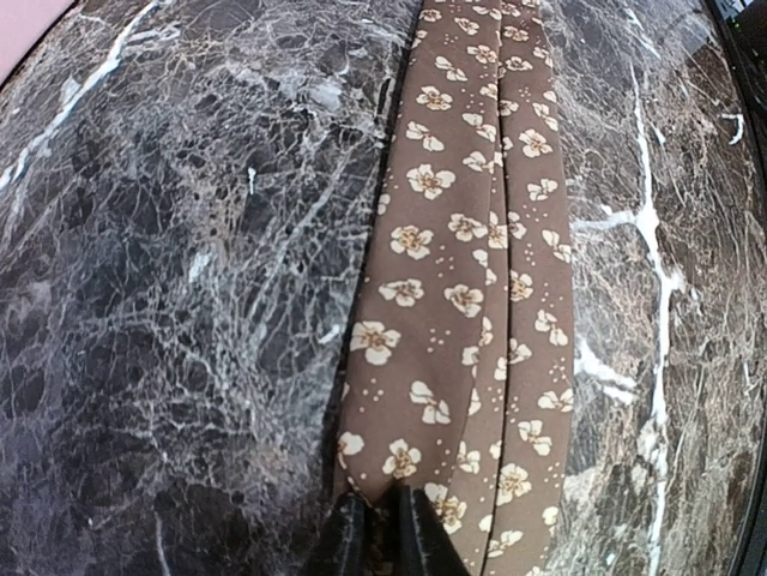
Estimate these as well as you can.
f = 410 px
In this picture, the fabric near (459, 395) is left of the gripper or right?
In the photo, the fabric near (459, 395) is found to the right of the gripper.
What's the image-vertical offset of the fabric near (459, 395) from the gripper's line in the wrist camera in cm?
On the wrist cam picture, the fabric near (459, 395) is away from where the fingers aim, vertically, by 2.1 cm up.
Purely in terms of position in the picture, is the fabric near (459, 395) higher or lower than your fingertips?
In the picture, the fabric near (459, 395) appears higher than the fingertips.
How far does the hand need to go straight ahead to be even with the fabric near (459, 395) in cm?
Moving straight along its axis, the tool tip reaches the level of the fabric near (459, 395) after 1.9 cm.
